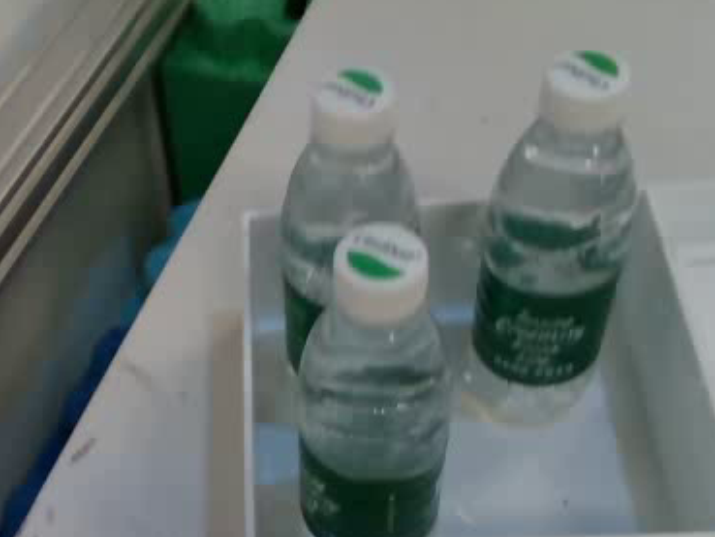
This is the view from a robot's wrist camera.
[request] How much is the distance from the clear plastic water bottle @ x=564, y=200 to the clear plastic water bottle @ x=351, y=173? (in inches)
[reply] 3.4 inches.
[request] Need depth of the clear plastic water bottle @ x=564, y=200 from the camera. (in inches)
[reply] 18.5 inches.
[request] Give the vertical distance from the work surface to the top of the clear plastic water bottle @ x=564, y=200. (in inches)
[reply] 7.4 inches.
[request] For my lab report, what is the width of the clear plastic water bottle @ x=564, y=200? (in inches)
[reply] 2.3 inches.
